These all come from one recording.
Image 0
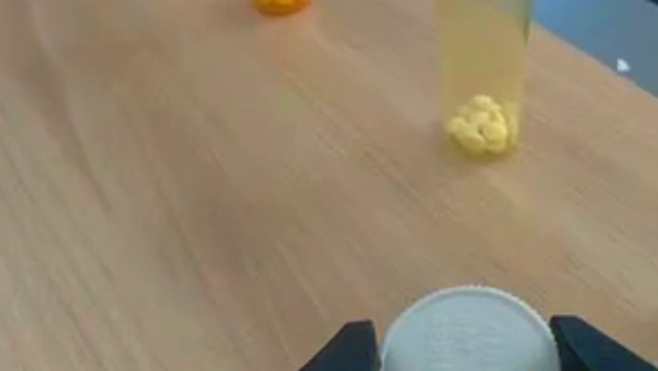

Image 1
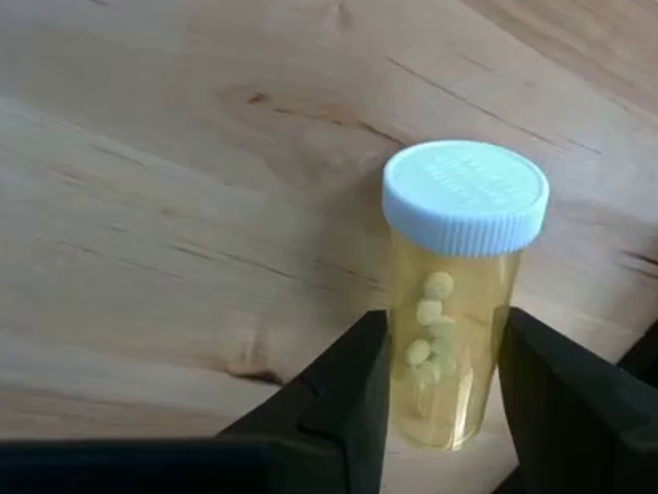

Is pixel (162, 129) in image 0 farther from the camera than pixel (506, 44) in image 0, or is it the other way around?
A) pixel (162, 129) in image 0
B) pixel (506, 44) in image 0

A

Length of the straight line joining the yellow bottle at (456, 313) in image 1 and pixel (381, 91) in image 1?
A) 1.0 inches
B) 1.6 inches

B

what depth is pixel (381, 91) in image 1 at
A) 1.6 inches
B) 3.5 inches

B

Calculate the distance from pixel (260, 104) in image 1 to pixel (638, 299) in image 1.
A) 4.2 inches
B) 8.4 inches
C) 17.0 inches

A

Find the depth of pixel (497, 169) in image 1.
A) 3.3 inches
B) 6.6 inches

A

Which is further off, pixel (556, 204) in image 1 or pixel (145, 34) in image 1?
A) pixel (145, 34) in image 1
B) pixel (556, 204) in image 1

B

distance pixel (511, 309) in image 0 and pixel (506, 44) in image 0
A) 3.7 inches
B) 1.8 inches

A

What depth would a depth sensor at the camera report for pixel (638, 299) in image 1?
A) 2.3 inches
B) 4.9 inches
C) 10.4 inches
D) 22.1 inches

B

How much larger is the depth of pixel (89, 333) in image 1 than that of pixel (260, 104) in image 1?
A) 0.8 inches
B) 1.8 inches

A

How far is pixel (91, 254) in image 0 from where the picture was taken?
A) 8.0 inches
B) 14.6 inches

A

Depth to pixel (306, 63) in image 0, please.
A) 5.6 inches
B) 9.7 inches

B

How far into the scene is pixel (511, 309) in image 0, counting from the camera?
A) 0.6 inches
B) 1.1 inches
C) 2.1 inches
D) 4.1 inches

D

